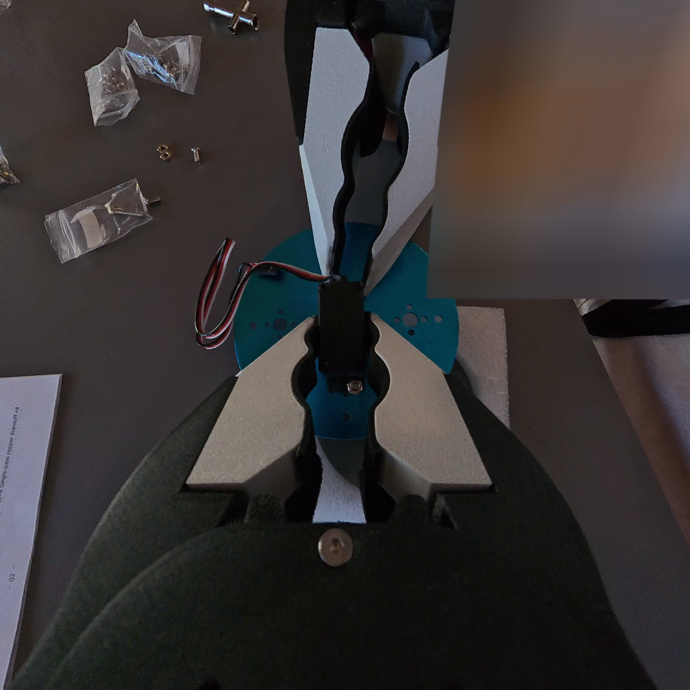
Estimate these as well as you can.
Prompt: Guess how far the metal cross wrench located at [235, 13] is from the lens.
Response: 9.1 in

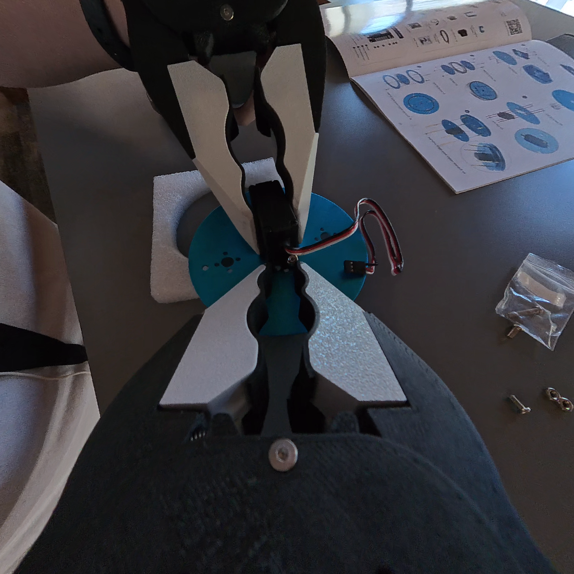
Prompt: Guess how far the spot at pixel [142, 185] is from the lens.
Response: 8.7 in

